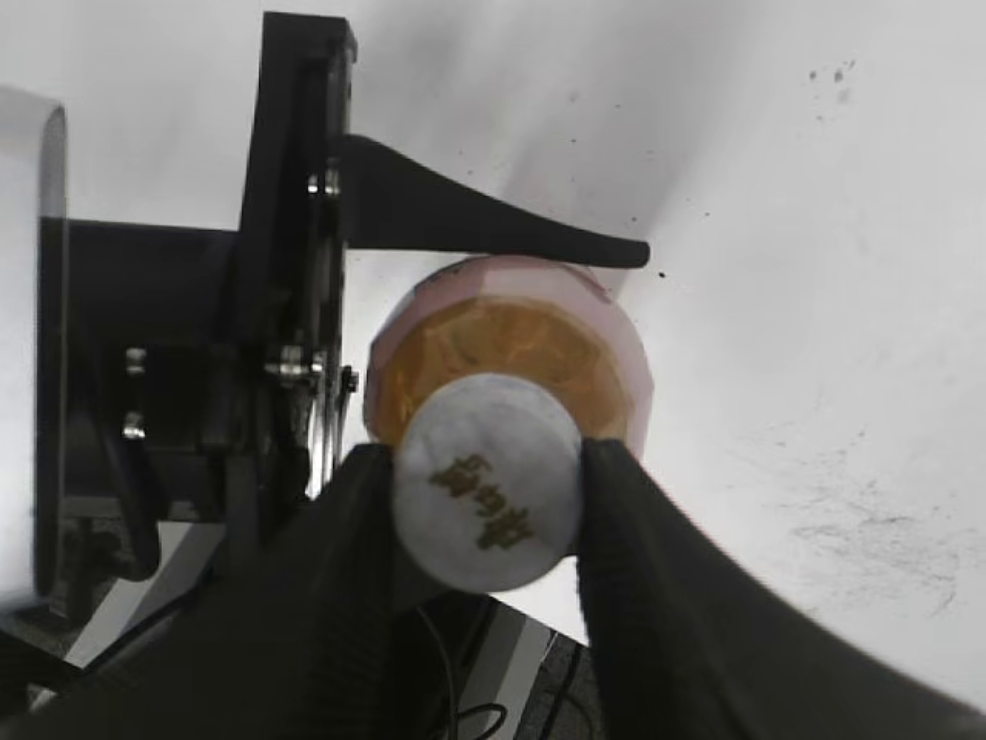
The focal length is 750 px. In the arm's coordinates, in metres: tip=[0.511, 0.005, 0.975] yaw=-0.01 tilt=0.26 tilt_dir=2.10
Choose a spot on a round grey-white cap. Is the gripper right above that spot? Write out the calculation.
Round grey-white cap: pixel (489, 483)
Where the gripper would land: (489, 500)
Error right in the picture ≈ 0.002 m
Error up in the picture ≈ 0.009 m
Picture right, in the arm's axes = (cos(yaw), sin(yaw)) = (cos(-0.01), sin(-0.01)) = (1.000, -0.010)
Picture up, in the arm's axes = (-sin(yaw), cos(yaw)) = (0.010, 1.000)
Move = error right × picture right + error up × picture up = 0.002 × (1.000, -0.010) + 0.009 × (0.010, 1.000) = (0.002, 0.009) m
New position = tip + move = (0.511, 0.005) + (0.002, 0.009) = (0.513, 0.014) m
Length of the move = √(0.002² + 0.009²) = 0.009 m
Lined up (within 0.02 m)? 0.009 < 0.02, so yes
